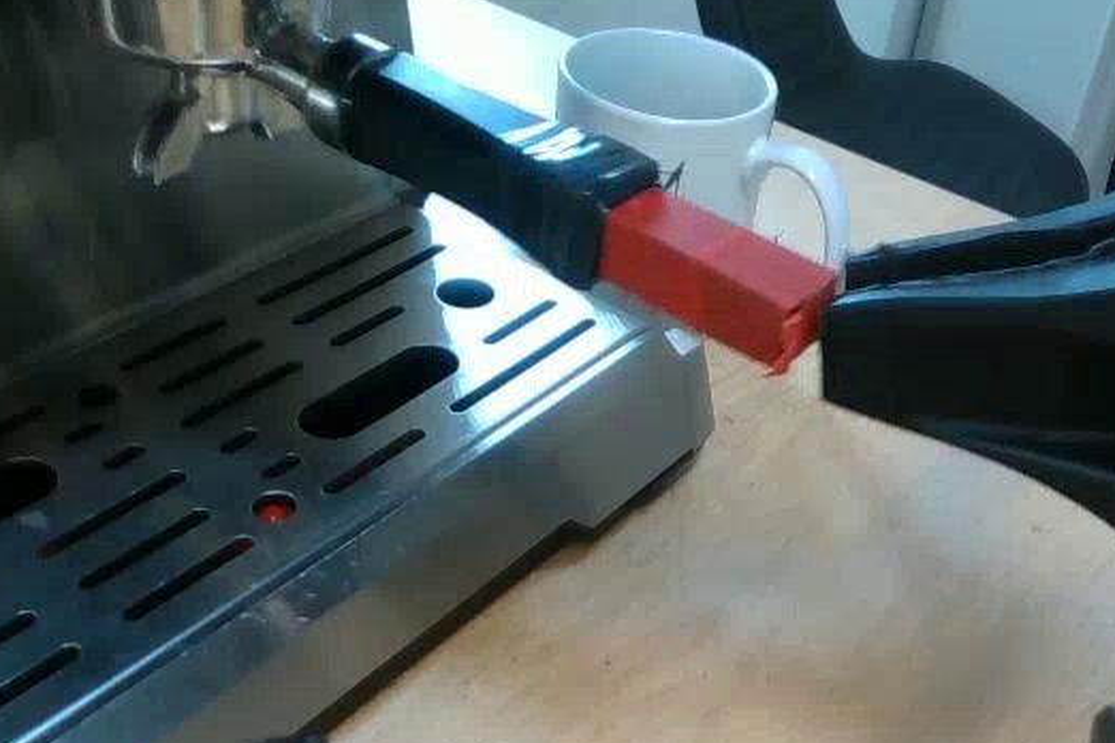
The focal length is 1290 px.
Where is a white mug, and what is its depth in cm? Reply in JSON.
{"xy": [688, 99], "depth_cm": 51.5}
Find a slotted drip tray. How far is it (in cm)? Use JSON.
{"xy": [184, 462], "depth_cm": 34.3}
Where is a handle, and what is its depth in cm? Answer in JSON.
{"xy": [770, 156], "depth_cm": 46.8}
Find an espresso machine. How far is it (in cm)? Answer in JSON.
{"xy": [293, 404], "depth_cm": 36.6}
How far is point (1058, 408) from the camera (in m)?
0.24
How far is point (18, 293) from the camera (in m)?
0.35
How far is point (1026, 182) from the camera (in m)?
1.07
